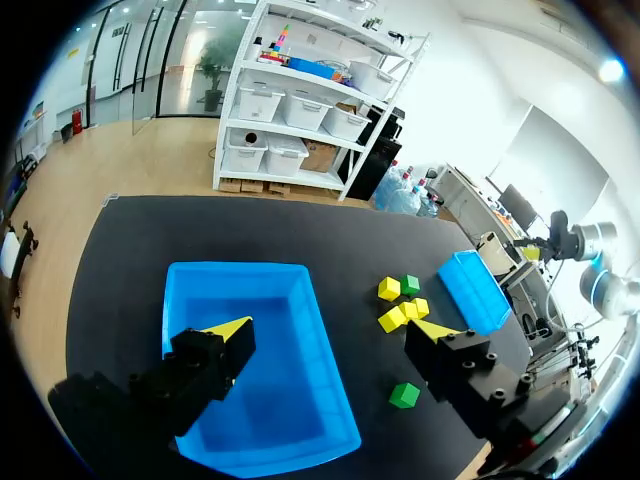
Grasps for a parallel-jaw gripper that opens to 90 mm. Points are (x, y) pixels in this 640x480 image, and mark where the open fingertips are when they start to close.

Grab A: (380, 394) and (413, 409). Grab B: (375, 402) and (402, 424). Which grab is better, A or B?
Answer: A

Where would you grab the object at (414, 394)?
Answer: [[387, 385], [412, 407]]

